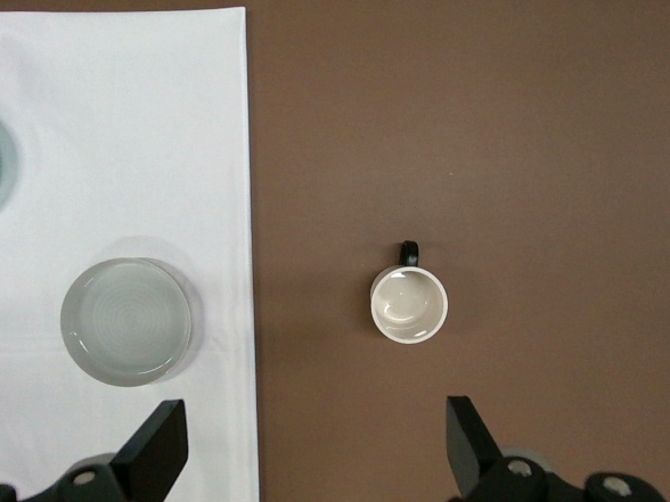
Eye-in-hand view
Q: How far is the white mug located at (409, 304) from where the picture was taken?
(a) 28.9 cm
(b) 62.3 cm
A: b
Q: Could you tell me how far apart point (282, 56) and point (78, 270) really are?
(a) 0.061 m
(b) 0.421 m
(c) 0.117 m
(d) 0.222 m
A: b
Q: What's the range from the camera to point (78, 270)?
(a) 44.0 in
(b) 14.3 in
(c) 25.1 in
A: c
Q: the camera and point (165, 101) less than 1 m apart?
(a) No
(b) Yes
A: b
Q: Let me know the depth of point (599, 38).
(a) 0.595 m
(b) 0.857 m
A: a
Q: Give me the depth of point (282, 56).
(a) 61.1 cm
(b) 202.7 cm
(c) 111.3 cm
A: a
